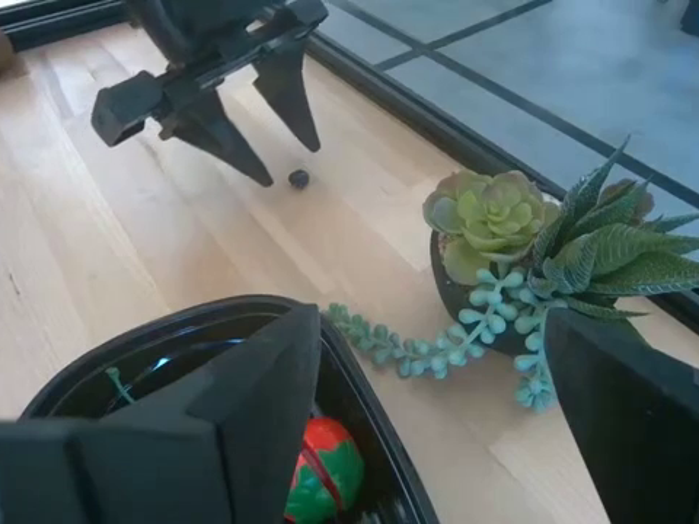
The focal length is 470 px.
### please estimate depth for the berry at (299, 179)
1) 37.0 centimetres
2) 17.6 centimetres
1) 37.0 centimetres

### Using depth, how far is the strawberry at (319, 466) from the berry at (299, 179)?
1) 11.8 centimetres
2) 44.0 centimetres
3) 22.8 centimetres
3) 22.8 centimetres

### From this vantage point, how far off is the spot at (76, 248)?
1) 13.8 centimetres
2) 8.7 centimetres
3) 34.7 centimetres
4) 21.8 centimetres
3) 34.7 centimetres

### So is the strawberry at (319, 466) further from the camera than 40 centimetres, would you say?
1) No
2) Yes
1) No

